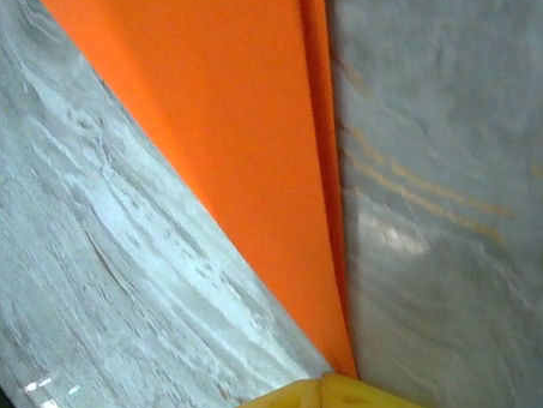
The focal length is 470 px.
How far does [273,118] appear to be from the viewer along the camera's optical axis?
0.079m

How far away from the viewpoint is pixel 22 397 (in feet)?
0.965

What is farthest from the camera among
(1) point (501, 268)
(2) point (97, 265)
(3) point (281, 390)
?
(2) point (97, 265)

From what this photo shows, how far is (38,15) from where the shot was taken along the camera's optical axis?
13.4 centimetres

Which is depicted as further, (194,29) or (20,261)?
(20,261)

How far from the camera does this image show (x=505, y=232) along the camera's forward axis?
0.059 meters

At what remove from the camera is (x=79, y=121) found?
13.5cm

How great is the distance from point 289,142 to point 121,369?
0.409 feet

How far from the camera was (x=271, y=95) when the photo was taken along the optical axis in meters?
0.078

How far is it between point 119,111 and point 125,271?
0.049 metres

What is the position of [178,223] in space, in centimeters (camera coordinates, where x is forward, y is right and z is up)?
(11.5, -2.2, -0.5)

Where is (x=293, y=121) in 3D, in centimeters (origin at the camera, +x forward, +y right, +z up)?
(7.7, 0.4, 1.3)

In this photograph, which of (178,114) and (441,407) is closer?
(441,407)

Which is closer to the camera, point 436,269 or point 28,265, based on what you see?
point 436,269

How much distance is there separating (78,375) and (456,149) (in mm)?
195

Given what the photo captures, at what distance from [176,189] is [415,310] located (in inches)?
2.43

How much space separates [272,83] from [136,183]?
5.9cm

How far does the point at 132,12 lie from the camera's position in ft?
0.324

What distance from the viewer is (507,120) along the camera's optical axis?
2.18 inches

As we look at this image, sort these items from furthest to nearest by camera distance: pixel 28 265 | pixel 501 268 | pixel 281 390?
pixel 28 265
pixel 281 390
pixel 501 268

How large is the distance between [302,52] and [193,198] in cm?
4.7

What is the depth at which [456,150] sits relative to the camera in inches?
2.40

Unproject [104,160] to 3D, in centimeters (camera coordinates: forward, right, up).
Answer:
(13.1, -4.5, 1.2)
